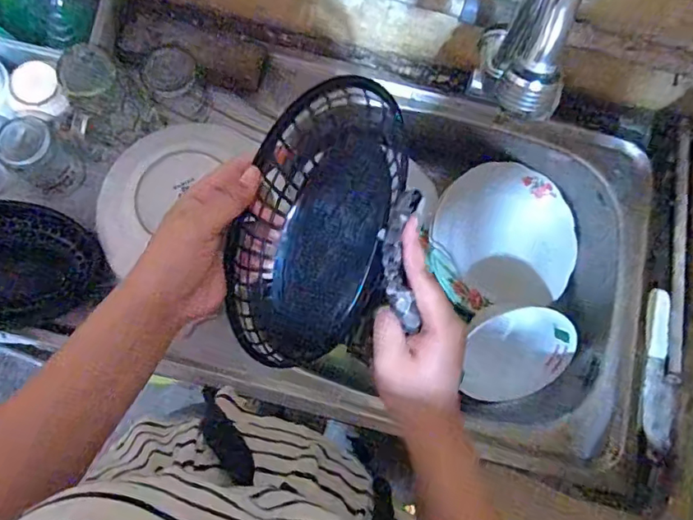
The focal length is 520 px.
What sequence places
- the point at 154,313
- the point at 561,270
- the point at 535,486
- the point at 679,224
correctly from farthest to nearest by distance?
the point at 561,270 → the point at 679,224 → the point at 535,486 → the point at 154,313

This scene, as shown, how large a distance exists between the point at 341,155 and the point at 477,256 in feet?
1.39

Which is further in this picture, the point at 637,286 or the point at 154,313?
the point at 637,286

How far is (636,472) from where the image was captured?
586 millimetres

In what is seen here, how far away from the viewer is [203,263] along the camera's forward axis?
0.35 metres

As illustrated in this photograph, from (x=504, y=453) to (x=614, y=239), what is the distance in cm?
28.8

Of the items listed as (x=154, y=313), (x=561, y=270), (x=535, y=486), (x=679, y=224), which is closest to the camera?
(x=154, y=313)

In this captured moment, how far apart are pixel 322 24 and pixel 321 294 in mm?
394

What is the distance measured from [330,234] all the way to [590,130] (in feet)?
1.57

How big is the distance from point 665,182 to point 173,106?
601 mm

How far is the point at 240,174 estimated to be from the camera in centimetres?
35.1

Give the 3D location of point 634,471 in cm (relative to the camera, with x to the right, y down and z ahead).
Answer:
(31.0, 22.8, 58.7)

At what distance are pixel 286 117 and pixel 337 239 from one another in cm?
8.8

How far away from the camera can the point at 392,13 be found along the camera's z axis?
596 millimetres

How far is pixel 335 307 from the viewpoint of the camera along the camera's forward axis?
0.38 meters

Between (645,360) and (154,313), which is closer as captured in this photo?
(154,313)

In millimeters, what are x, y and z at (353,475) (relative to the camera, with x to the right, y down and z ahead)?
(5, 183, 445)

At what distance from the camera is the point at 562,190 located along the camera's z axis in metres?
0.72

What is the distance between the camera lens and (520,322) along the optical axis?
2.287 feet

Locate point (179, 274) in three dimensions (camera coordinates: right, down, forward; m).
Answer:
(-0.112, 0.010, 0.342)

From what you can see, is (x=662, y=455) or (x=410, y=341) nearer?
(x=410, y=341)

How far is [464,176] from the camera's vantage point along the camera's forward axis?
0.71 meters

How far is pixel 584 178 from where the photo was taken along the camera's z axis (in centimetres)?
70.1
